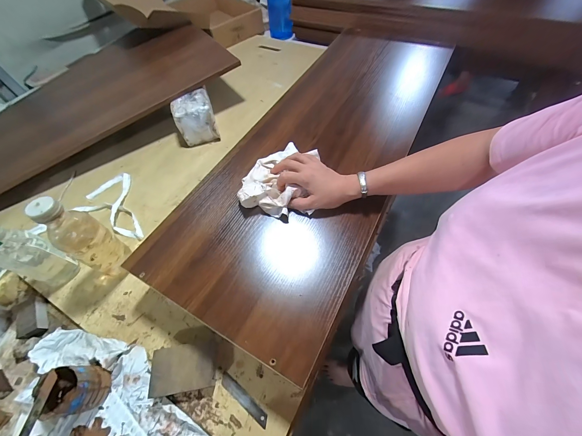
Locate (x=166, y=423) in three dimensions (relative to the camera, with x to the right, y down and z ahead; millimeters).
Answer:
(-201, 332, 402)

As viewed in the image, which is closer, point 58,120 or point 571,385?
point 571,385

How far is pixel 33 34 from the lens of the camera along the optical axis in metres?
0.886

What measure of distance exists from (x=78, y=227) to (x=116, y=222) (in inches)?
7.02

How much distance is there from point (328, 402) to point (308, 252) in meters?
1.016

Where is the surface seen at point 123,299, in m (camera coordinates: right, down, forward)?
(-0.336, 0.164, 0.498)

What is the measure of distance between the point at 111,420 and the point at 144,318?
15.5 centimetres

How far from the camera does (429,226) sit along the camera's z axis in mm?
1261

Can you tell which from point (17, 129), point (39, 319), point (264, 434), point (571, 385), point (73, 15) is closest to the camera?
point (571, 385)

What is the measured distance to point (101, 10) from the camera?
3.209 ft

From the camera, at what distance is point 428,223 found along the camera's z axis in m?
1.252

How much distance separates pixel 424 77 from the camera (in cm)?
81.5

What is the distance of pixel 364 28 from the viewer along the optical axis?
852 mm

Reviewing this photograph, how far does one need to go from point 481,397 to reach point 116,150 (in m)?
0.912

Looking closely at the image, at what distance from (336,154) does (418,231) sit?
0.931 meters

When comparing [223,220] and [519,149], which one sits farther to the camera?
[223,220]

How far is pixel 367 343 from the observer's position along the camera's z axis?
0.435 meters

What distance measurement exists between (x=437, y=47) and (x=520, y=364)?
3.017 ft

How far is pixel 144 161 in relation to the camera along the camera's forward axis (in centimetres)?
70.7

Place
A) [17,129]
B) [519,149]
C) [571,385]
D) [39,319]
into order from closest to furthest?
[571,385] < [519,149] < [39,319] < [17,129]

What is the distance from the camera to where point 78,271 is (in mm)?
526

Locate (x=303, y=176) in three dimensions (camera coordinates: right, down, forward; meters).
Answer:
(0.021, -0.073, 0.436)

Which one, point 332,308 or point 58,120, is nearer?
point 332,308
